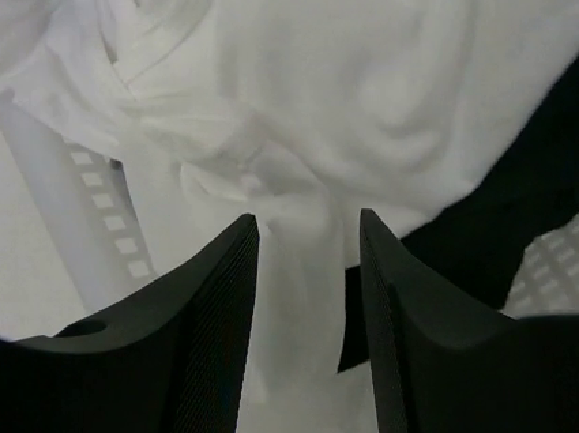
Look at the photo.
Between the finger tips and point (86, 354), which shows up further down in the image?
Point (86, 354) is further down in the image.
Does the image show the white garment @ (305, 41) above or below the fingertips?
In the image, the white garment @ (305, 41) is above the fingertips.
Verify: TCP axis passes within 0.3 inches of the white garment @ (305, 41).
no
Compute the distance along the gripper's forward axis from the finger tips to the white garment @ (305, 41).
The gripper's remaining advance to be level with the white garment @ (305, 41) is 5.5 centimetres.
